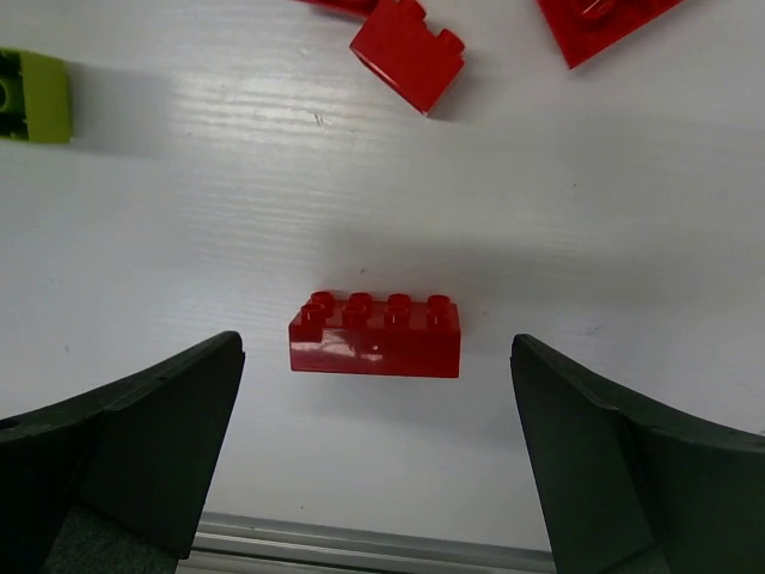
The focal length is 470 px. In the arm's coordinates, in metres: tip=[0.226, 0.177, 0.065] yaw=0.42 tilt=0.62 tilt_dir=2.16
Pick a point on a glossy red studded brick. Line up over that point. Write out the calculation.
Glossy red studded brick: at (354, 335)
Where the gripper would land: (386, 315)
Offset right in the picture ≈ -0.011 m
Offset up in the picture ≈ -0.005 m
Picture right, in the arm's axes = (cos(yaw), sin(yaw)) = (cos(0.42), sin(0.42)) = (0.913, 0.408)
Picture up, in the arm's axes = (-sin(yaw), cos(yaw)) = (-0.408, 0.913)
Move = offset right × picture right + offset up × picture up = -0.011 × (0.913, 0.408) + (-0.005) × (-0.408, 0.913) = (-0.008, -0.009) m
Goal = tip + move = (0.226, 0.177) + (-0.008, -0.009) = (0.218, 0.168) m
Length of the move = √((-0.008)² + (-0.009)²) = 0.012 m
Lined up to begin with (within 0.02 m)? 0.012 < 0.02, so yes
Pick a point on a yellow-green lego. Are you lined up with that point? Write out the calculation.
Yellow-green lego: at (32, 78)
Where the gripper would land: (386, 315)
Offset right in the picture ≈ -0.129 m
Offset up in the picture ≈ 0.085 m
Picture right, in the arm's axes = (cos(yaw), sin(yaw)) = (cos(0.42), sin(0.42)) = (0.913, 0.408)
Picture up, in the arm's axes = (-sin(yaw), cos(yaw)) = (-0.408, 0.913)
Move = offset right × picture right + offset up × picture up = -0.129 × (0.913, 0.408) + 0.085 × (-0.408, 0.913) = (-0.152, 0.025) m
Goal = tip + move = (0.226, 0.177) + (-0.152, 0.025) = (0.074, 0.202) m
Length of the move = √((-0.152)² + 0.025²) = 0.154 m
Lined up (within 0.02 m)? 0.154 ≥ 0.02, so no
